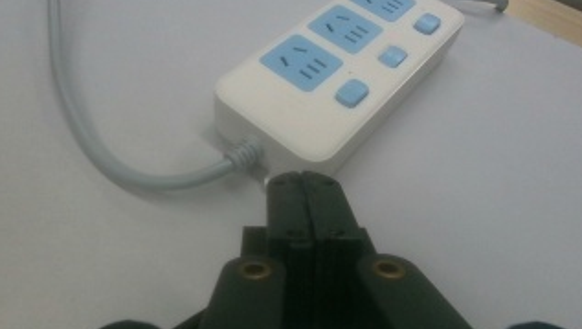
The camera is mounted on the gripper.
* **depth reading for the spot at 546,85 (mm):** 282
* **the spot at 325,26 range from camera (mm):** 236
* **distance from the spot at 325,26 to the spot at 268,6 (mm):** 73
* **viewer distance to the spot at 112,182 (mm):** 191
